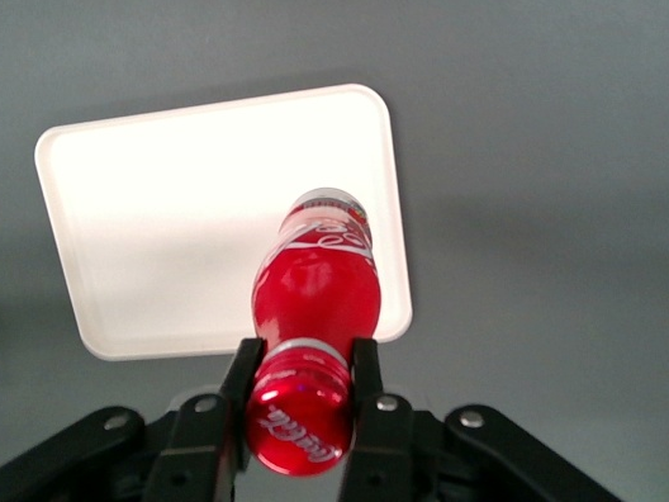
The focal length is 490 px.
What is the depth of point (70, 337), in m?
0.57
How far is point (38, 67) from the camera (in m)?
0.51
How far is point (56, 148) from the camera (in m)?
0.52
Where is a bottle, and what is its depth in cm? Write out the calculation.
Location: (317, 289)
Edges: (255, 329), (372, 335)
Apparent size = sqrt((372 - 255)**2 + (335 - 329)**2) = 117 px
Actual size ~ 4.0 cm
Depth = focal length * actual size / apparent size = 490 * 4.0 / 117 = 16.8 cm
